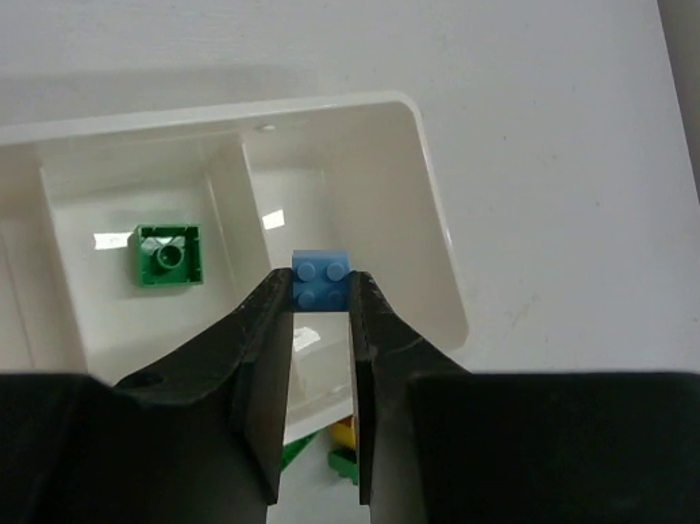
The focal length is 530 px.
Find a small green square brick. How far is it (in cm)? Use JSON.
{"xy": [165, 250], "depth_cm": 27.1}
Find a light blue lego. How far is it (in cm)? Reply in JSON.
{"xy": [322, 288], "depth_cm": 14.8}
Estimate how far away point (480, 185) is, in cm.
41.6
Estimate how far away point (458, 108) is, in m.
0.416
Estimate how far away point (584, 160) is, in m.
0.484
